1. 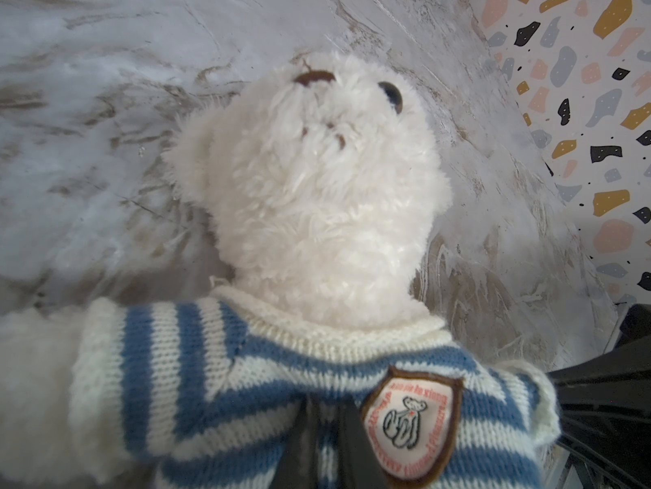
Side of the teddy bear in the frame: left.
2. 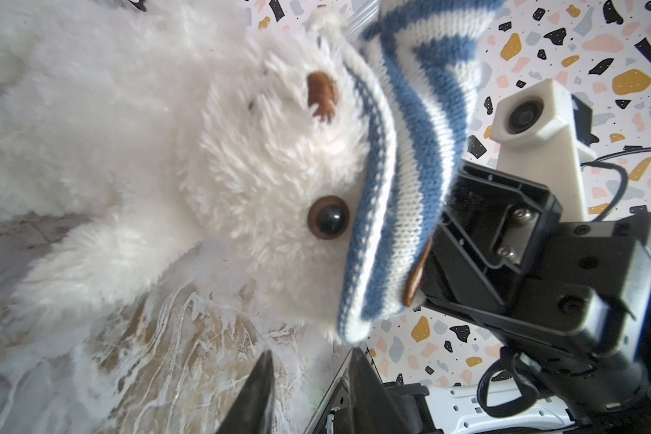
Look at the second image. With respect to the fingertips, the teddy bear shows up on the left side of the frame.
